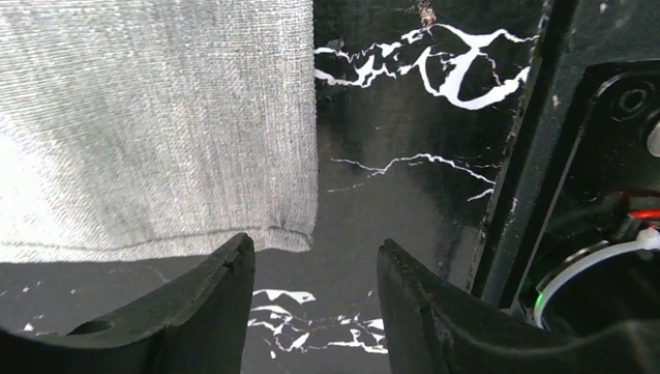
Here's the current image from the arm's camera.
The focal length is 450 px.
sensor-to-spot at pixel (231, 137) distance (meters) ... 0.15
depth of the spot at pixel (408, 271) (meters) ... 0.11
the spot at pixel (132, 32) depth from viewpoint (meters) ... 0.12
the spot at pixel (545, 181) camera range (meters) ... 0.18
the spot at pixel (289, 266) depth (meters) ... 0.18
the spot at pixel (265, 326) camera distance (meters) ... 0.21
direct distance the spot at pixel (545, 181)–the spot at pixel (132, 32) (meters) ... 0.16
